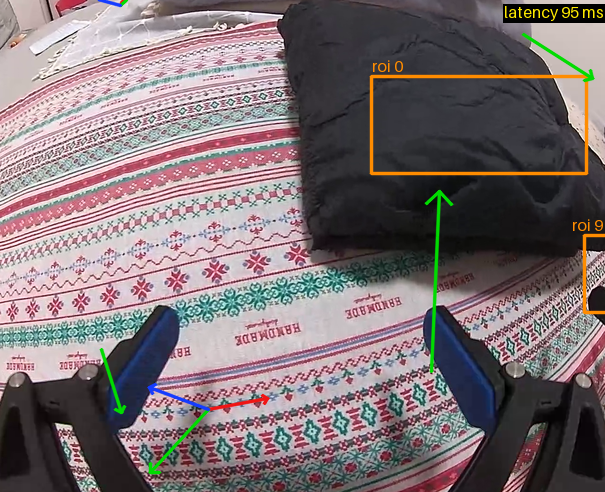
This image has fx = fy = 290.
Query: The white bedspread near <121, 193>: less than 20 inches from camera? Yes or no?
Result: Yes.
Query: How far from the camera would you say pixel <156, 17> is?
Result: 15.4 inches.
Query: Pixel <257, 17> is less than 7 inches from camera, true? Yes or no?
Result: No.
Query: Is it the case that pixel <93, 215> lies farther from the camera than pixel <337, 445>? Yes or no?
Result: Yes.
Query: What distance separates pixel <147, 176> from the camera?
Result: 9.0 inches.
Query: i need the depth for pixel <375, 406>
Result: 6.4 inches.
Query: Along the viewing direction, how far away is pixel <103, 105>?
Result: 10.9 inches.
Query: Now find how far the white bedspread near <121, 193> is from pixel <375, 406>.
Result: 10.2 inches.
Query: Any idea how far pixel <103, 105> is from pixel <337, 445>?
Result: 16.7 inches.
